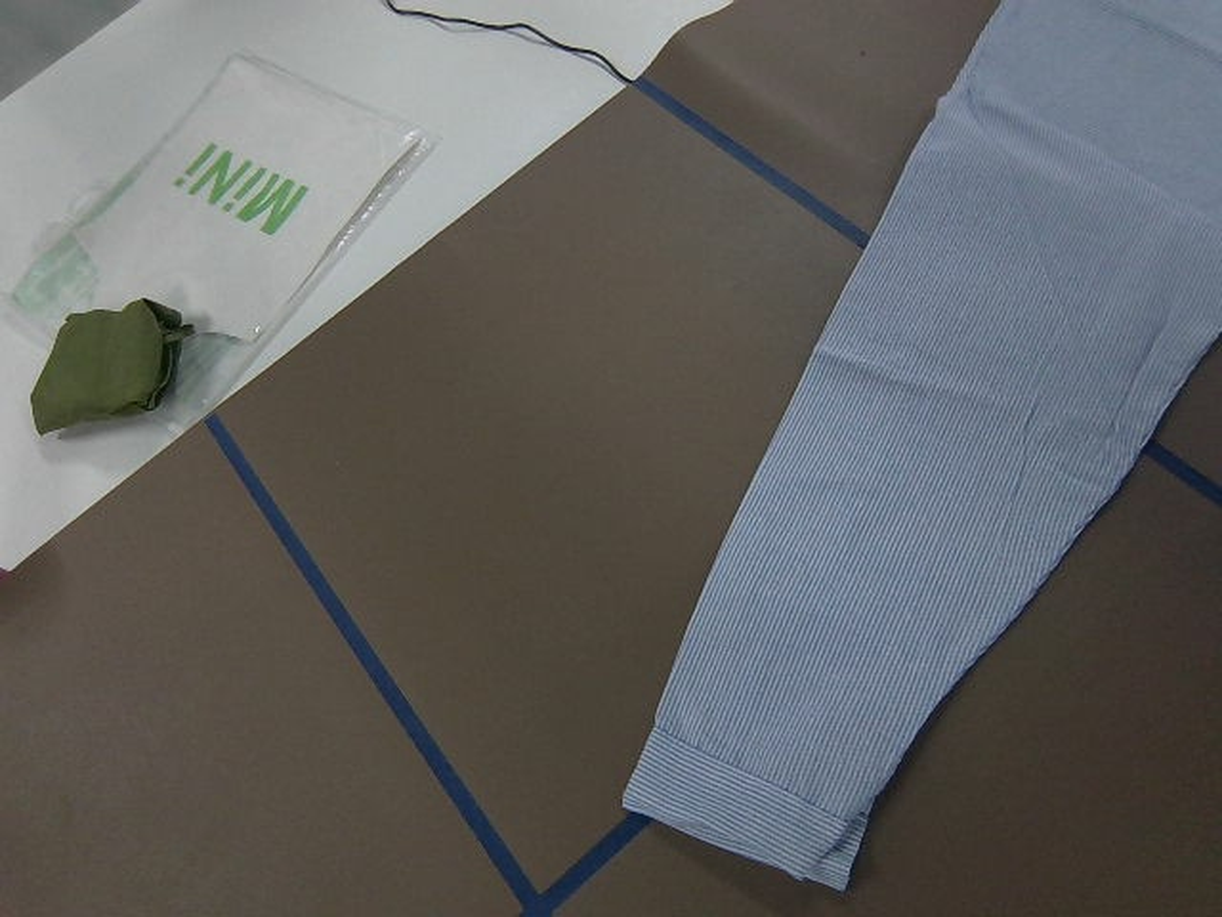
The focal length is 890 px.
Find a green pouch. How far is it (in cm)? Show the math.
Pixel: (111, 362)
Edge pixels: (40, 377), (180, 347)
Span in pixels = sqrt((180 - 40)^2 + (377 - 347)^2) = 143 px
Actual span: about 12.3 cm
Depth = focal length * actual span / span in pixels = 890 * 12.3 / 143 = 76.6 cm
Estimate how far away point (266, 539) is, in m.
0.57
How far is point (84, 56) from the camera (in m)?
1.02
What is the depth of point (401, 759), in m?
0.49
